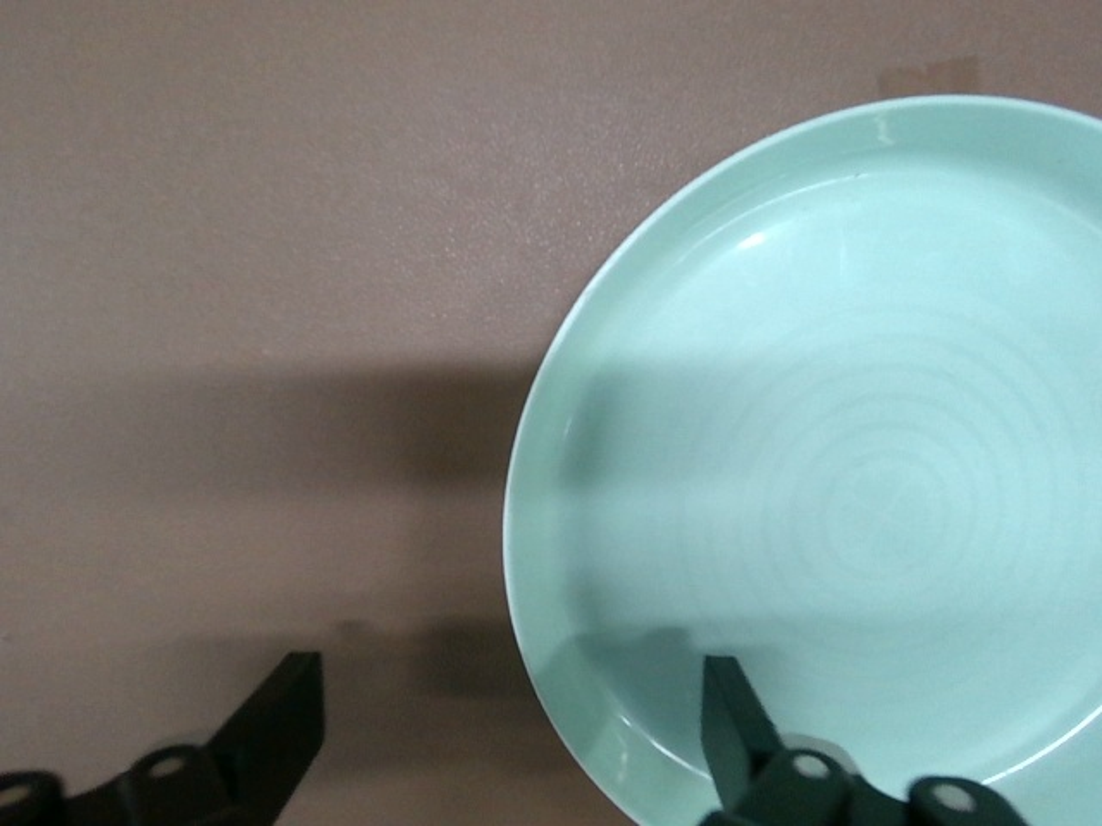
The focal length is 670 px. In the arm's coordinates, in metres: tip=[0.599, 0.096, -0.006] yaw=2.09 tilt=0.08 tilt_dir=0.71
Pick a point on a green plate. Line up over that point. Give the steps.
Green plate: pixel (810, 448)
Going straight down, the gripper lands at: (515, 665)
Gap right in the image ≈ 0.072 m
Gap up in the image ≈ 0.055 m
Image right, in the arm's axes = (cos(yaw), sin(yaw)) = (cos(2.09), sin(2.09)) = (-0.496, 0.868)
Image up, in the arm's axes = (-sin(yaw), cos(yaw)) = (-0.868, -0.496)
Move = gap right · image right + gap up · image up = 0.072 · (-0.496, 0.868) + 0.055 · (-0.868, -0.496) = (-0.083, 0.035) m
New position = tip + move = (0.599, 0.096) + (-0.083, 0.035) = (0.516, 0.131) m
Length of the move = √((-0.083)² + 0.035²) = 0.090 m
Lined up to begin with (within 0.02 m)? 0.090 ≥ 0.02, so no
